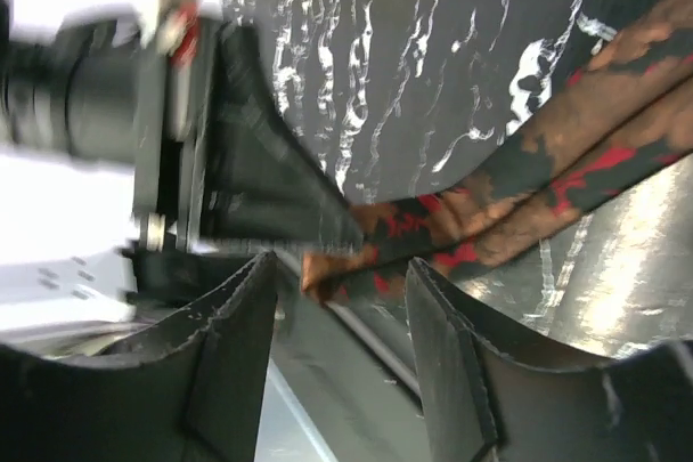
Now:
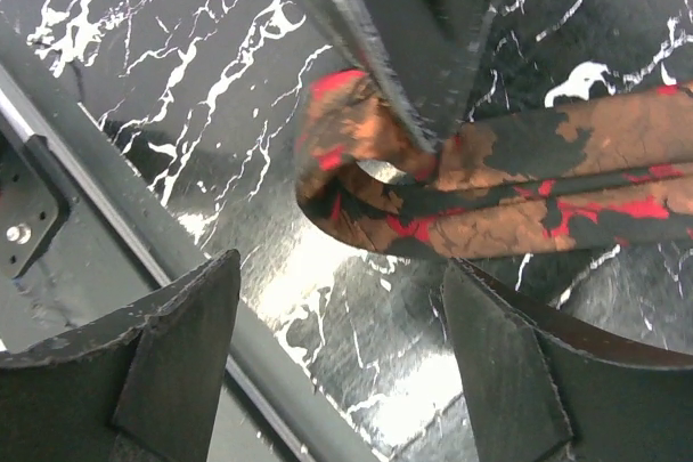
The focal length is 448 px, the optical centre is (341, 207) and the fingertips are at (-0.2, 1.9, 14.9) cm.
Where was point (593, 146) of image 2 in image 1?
[553, 146]
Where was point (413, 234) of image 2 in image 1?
[461, 258]
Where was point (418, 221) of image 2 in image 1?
[463, 247]
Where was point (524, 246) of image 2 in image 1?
[543, 230]
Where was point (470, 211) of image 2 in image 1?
[496, 223]
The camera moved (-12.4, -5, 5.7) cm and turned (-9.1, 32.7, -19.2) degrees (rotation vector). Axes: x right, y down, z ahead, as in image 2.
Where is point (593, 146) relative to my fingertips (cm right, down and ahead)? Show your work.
Same point in image 1: (553, 146)
Lens distortion: small
With the camera's turn undone = (553, 146) rotated by (9.1, -32.7, 19.2) degrees = (308, 108)
Parallax in x = 308 - 593 = -285 px
Pixels from centre = 308 - 341 = -33 px
Depth = (focal length · move right - pixels from centre · move ahead) / parallax = (448 · (-12.4) - (-33) · 5.7) / (-285) = (-5555.2 - (-188.1)) / (-285) = -5367.1 / (-285) = 18.8 cm
Right of the camera = (x - centre x) · depth / focal length = (593 - 341) · 18.8 / 448 = 10.6 cm
Down from the camera = (y - centre y) · depth / focal length = (146 - 207) · 18.8 / 448 = -2.6 cm
From the fingertips = (right, down, depth) - fingertips = (10.6, -2.6, 18.8) - (-0.2, 1.9, 14.9) = (10.8, -4.5, 3.9) cm
Is that point where the fingertips would close? no
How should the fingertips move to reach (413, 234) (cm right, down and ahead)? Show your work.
Same point in image 1: (461, 258)
Lens distortion: small
With the camera's turn undone = (461, 258) rotated by (9.1, -32.7, 19.2) degrees = (191, 179)
Parallax in x = 191 - 413 = -222 px
Pixels from centre = 191 - 341 = -150 px
Depth = (focal length · move right - pixels from centre · move ahead) / parallax = (448 · (-12.4) - (-150) · 5.7) / (-222) = (-5555.2 - (-855)) / (-222) = -4700.2 / (-222) = 21.2 cm
Right of the camera = (x - centre x) · depth / focal length = (413 - 341) · 21.2 / 448 = 3.4 cm
Down from the camera = (y - centre y) · depth / focal length = (234 - 207) · 21.2 / 448 = 1.3 cm
From the fingertips = (right, down, depth) - fingertips = (3.4, 1.3, 21.2) - (-0.2, 1.9, 14.9) = (3.6, -0.6, 6.3) cm
Is that point where the fingertips would close? no
